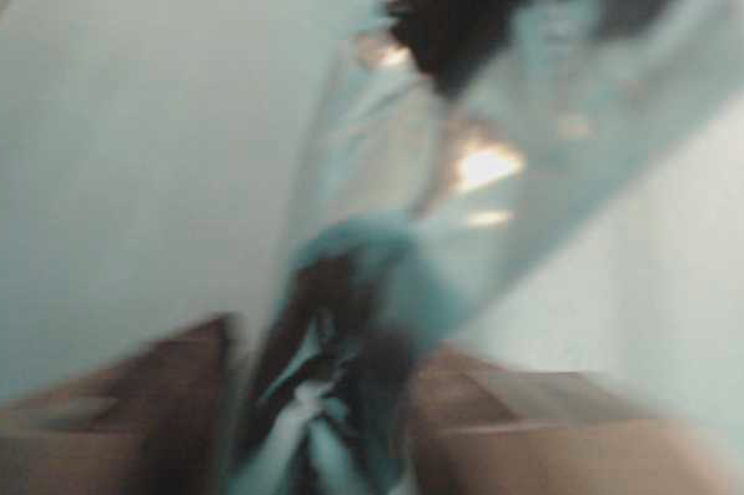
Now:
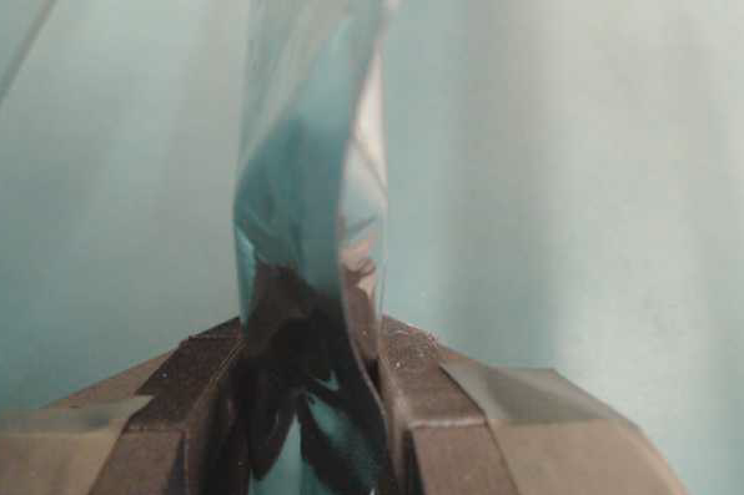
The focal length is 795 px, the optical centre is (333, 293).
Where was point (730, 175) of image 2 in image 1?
[656, 296]
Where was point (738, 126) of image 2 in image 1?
[666, 254]
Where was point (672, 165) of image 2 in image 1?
[607, 279]
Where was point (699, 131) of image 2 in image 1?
[633, 253]
